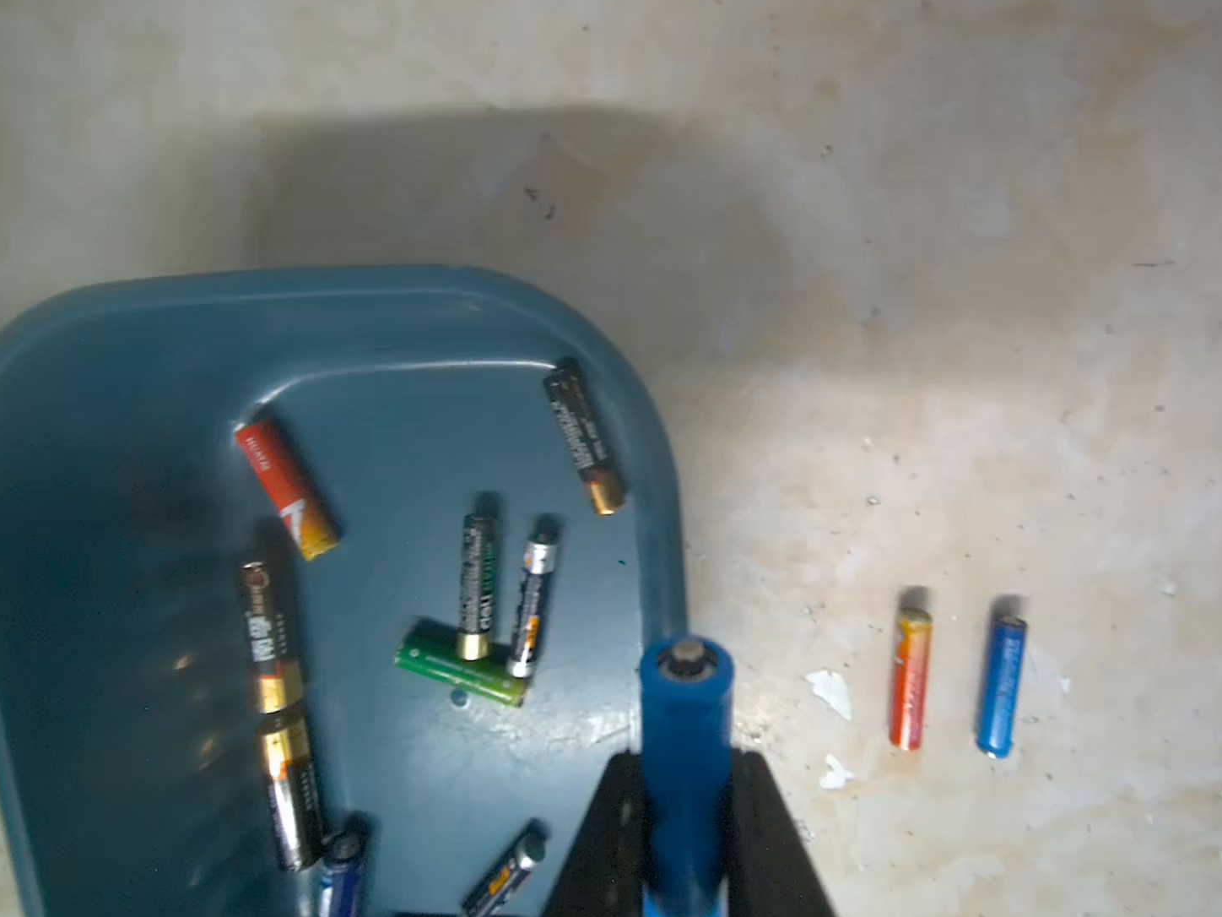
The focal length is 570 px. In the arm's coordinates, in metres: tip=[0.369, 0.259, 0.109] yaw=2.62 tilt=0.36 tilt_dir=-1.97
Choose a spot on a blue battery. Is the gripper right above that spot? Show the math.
Blue battery: pixel (684, 694)
Where the gripper would land: (662, 789)
Offset right in the image: about 0.004 m
Offset up in the image: about 0.023 m
Image right, in the arm's axes = (cos(yaw), sin(yaw)) = (cos(2.62), sin(2.62)) = (-0.867, 0.498)
Image up, in the arm's axes = (-sin(yaw), cos(yaw)) = (-0.498, -0.867)
Move = offset right * image right + offset up * image up = 0.004 * (-0.867, 0.498) + 0.023 * (-0.498, -0.867) = (-0.015, -0.018) m
Target = tip + move = (0.369, 0.259) + (-0.015, -0.018) = (0.354, 0.241) m
Distance to move = sqrt((-0.015)^2 + (-0.018)^2) = 0.023 m
Lined up (within 0.02 m)? 0.023 >= 0.02, so no
